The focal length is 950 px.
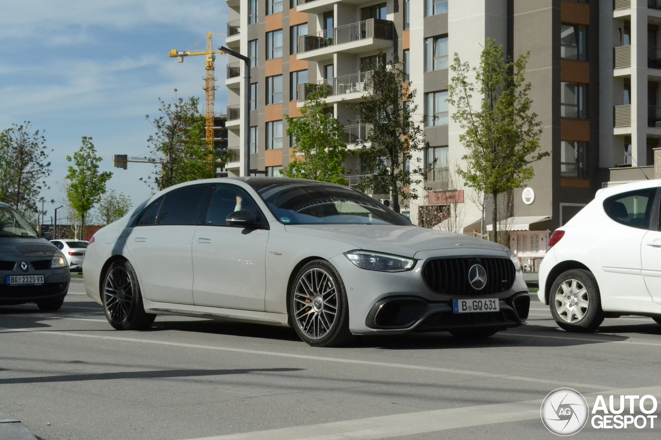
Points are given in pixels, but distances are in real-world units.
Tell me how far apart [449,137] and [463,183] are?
396 cm

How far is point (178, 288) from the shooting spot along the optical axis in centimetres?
993

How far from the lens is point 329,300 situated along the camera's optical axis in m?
8.38

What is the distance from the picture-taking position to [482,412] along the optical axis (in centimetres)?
538

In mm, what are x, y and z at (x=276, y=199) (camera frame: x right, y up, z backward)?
(-542, 209, -9461)

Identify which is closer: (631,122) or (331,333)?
(331,333)

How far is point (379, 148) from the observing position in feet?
109

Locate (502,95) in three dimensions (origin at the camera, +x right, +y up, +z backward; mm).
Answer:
(6088, 4434, -33656)

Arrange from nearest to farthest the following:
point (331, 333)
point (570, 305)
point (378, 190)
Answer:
point (331, 333) → point (570, 305) → point (378, 190)

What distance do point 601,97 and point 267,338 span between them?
40142 millimetres

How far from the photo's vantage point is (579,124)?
45.9 meters

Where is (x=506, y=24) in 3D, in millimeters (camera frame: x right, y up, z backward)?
(8648, 9621, -46688)

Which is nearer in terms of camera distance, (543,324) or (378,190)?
(543,324)

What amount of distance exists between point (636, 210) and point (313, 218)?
3511mm

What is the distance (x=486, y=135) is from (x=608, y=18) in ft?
55.0

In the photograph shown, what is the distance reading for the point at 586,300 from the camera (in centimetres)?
1032

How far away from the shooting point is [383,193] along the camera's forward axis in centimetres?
3591

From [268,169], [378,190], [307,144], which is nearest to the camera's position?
[378,190]

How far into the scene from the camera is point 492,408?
5.49 metres

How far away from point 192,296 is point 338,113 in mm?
46035

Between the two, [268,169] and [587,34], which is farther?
[268,169]

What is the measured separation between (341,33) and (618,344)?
47.0 meters

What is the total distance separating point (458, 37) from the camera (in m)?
47.2
